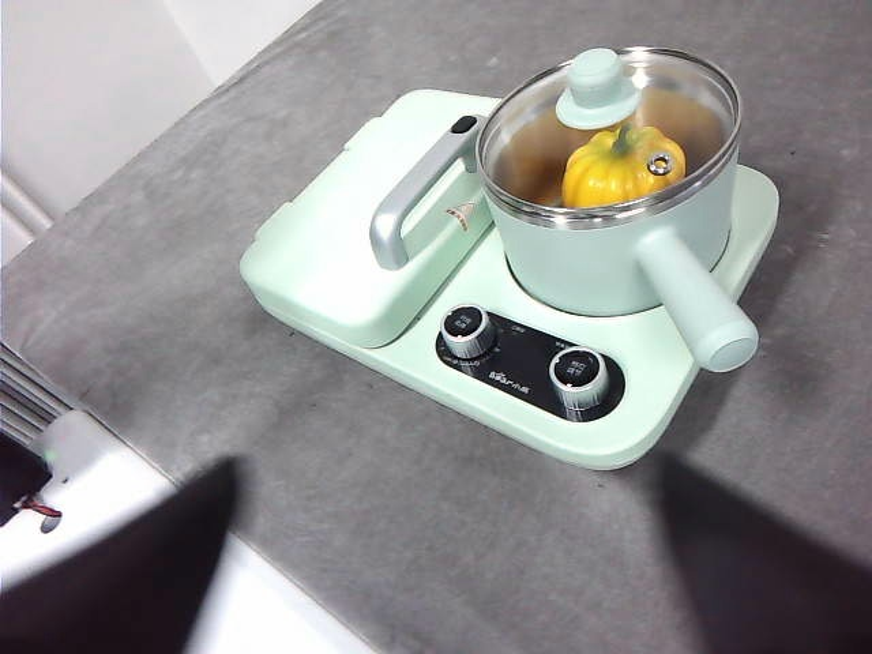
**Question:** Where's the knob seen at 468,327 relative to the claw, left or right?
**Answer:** Right

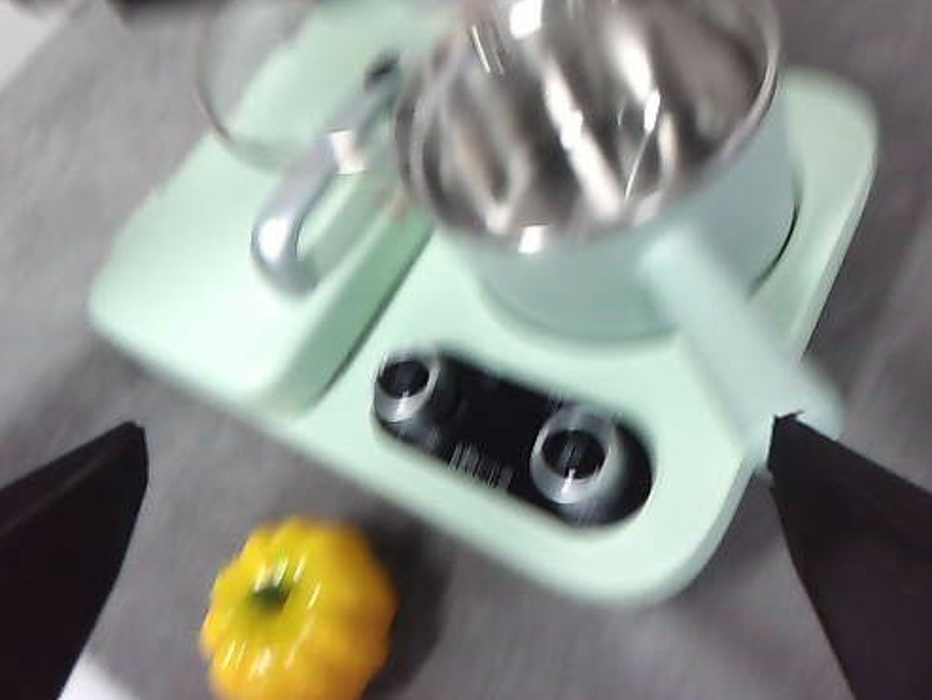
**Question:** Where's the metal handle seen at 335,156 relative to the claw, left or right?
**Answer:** Left

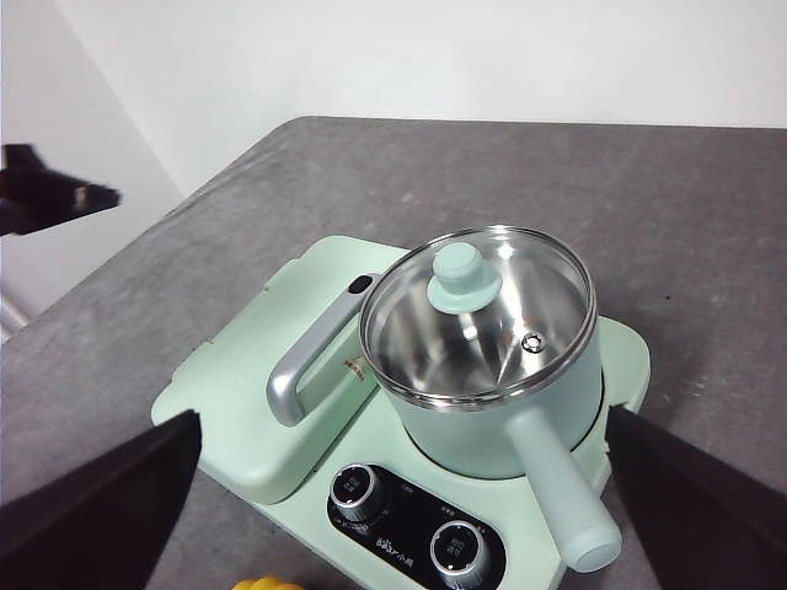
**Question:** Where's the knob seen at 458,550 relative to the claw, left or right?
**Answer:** Right

